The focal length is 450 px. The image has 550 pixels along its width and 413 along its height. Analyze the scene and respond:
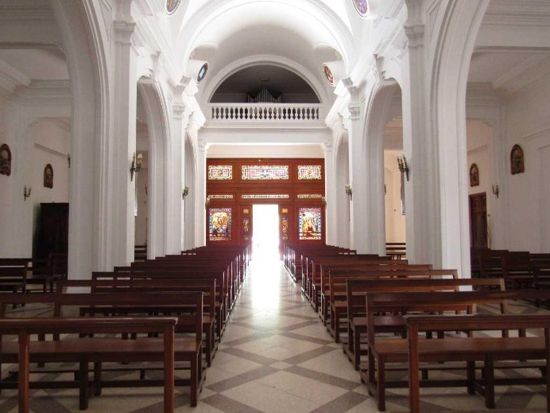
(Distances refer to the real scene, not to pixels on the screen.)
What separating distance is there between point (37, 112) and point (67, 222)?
289 centimetres

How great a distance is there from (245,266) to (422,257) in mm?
6609

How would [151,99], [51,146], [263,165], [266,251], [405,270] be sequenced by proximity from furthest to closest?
[266,251]
[263,165]
[51,146]
[151,99]
[405,270]

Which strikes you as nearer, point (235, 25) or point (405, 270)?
point (405, 270)

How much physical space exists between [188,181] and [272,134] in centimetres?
344

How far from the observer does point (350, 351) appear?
3.97 m

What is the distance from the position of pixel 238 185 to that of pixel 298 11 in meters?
7.43

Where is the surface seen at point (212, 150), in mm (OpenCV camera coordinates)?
(-2501, -2264, 17982)

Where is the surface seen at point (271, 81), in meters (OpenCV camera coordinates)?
(-0.15, -5.16, 18.53)

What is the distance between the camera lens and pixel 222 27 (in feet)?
43.7

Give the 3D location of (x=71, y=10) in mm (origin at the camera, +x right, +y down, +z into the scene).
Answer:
(-2509, -2407, 5529)

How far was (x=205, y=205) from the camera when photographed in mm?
16983

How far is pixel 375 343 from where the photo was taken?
10.0 feet

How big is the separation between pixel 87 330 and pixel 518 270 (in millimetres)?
7811

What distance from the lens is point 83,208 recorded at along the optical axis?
608cm

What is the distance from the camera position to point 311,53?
49.8ft

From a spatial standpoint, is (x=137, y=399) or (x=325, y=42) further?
(x=325, y=42)

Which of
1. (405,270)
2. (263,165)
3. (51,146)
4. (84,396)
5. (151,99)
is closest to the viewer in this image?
(84,396)

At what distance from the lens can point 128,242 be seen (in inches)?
261

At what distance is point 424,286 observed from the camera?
3.83 m

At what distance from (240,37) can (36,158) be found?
24.2ft

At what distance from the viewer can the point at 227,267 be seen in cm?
587

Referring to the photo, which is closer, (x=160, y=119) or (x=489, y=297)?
(x=489, y=297)
